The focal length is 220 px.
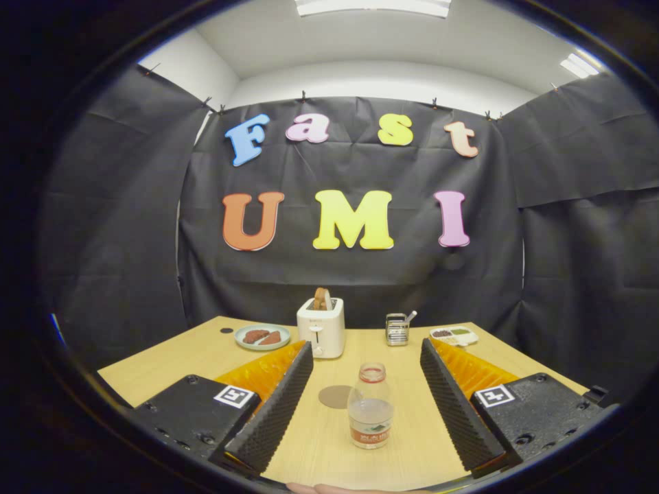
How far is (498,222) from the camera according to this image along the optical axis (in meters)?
0.897

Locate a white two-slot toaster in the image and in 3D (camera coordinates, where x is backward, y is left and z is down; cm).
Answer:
(321, 326), at (-57.5, 2.7, 24.6)

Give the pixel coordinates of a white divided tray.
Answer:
(454, 335)

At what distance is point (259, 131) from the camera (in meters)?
1.106

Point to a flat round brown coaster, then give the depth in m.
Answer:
(335,396), 0.397 m

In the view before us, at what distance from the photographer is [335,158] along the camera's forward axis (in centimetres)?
103.1

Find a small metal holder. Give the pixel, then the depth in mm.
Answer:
[397, 329], 659 mm

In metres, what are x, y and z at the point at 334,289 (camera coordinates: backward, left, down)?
(-0.925, -0.018, 0.201)

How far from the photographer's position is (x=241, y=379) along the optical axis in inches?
3.56

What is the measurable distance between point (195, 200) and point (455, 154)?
1.414 metres

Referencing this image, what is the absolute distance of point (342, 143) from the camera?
1.040m

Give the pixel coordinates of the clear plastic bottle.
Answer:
(371, 406)

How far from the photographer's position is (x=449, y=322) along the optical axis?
2.834 ft

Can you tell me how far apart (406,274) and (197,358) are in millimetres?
873

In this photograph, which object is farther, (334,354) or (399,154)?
(399,154)

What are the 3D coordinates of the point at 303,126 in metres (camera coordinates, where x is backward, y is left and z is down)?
(-1.077, 0.172, -0.759)

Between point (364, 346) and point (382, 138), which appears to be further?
point (382, 138)

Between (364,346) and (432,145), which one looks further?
(432,145)

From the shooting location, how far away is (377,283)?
2.971ft

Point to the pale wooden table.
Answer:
(195,357)

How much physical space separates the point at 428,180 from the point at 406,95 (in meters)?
0.775

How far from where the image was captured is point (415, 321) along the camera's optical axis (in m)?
0.879

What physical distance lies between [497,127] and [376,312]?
1498mm
